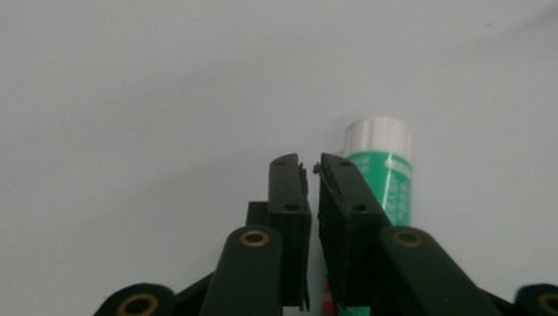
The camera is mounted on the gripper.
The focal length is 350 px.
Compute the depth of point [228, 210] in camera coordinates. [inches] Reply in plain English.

From the lens, point [228, 210] is about 5.1 inches away.

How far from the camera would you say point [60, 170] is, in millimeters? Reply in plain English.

The distance from the camera to point [60, 170] is 134 millimeters.

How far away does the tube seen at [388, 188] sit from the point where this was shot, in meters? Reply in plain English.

The camera sees the tube seen at [388, 188] at a depth of 0.112 meters.

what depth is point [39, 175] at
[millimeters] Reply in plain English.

In this image, the depth of point [39, 175] is roughly 132 millimeters.

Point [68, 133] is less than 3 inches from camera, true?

No.

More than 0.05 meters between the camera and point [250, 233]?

Yes.

